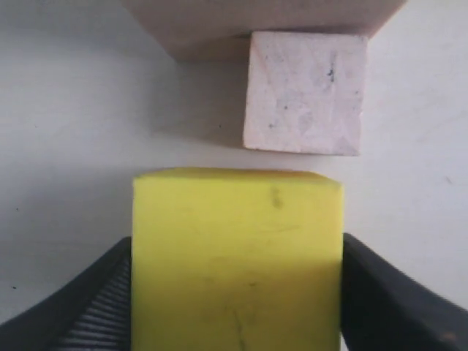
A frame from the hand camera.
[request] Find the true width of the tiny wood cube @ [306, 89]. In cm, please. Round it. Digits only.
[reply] 4
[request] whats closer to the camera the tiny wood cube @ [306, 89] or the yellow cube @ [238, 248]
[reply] yellow cube
